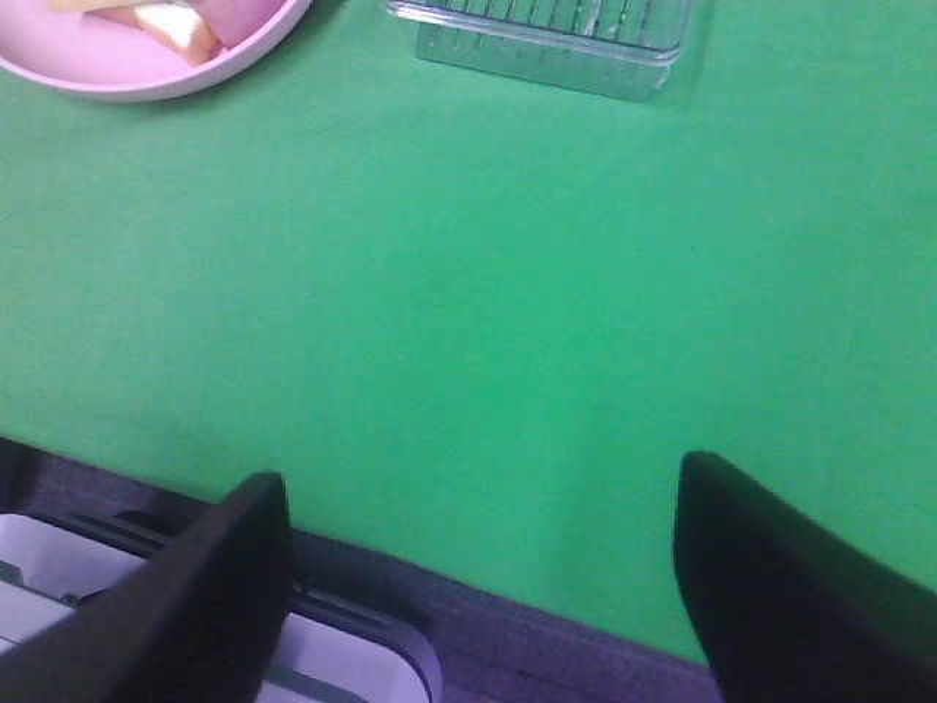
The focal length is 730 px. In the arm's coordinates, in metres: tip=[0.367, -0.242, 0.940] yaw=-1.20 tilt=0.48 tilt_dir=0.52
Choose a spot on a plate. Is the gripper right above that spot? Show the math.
Plate: at (79, 54)
Where the gripper would land: (492, 447)
Offset right in the image ≈ -0.204 m
Offset up in the image ≈ 0.190 m
Image right, in the arm's axes = (cos(yaw), sin(yaw)) = (cos(-1.20), sin(-1.20)) = (0.362, -0.932)
Image up, in the arm's axes = (-sin(yaw), cos(yaw)) = (0.932, 0.362)
Move = offset right * image right + offset up * image up = -0.204 * (0.362, -0.932) + 0.190 * (0.932, 0.362) = (0.103, 0.259) m
New position = tip + move = (0.367, -0.242) + (0.103, 0.259) = (0.470, 0.017) m
Distance to move = sqrt(0.103^2 + 0.259^2) = 0.279 m
Lined up (within 0.02 m)? 0.279 >= 0.02, so no
